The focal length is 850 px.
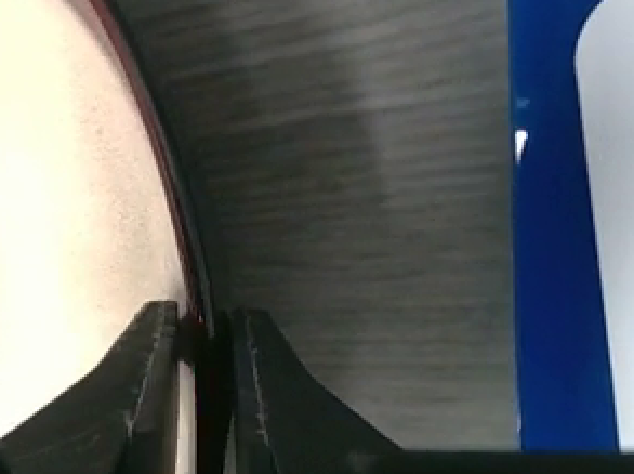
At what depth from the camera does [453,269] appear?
0.557 ft

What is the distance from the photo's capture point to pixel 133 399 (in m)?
0.10

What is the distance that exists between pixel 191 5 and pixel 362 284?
72 millimetres

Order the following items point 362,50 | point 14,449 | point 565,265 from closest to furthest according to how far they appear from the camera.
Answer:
point 14,449 → point 565,265 → point 362,50

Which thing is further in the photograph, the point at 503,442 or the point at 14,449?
the point at 503,442

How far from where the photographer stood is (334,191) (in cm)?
17.8

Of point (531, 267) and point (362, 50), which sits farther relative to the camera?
point (362, 50)

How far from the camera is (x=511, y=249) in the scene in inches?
6.47

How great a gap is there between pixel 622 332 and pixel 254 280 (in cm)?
7.9

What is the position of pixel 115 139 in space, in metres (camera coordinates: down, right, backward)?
(-0.020, -0.042, -0.172)

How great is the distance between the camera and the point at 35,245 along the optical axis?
7.70 inches

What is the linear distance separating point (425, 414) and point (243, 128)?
0.235 ft

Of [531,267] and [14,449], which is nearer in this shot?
[14,449]

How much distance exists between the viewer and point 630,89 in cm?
13.6

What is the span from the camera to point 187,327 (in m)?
0.14

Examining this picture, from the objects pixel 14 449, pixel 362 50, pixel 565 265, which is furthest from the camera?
pixel 362 50

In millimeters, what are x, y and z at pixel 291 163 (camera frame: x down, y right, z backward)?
(-16, -6, -182)

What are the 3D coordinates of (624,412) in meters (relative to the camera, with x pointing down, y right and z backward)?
(0.029, 0.050, -0.144)

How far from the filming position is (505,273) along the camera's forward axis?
166mm

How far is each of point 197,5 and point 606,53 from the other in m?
0.09

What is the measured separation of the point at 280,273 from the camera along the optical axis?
187 millimetres

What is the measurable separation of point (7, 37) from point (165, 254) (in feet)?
0.21
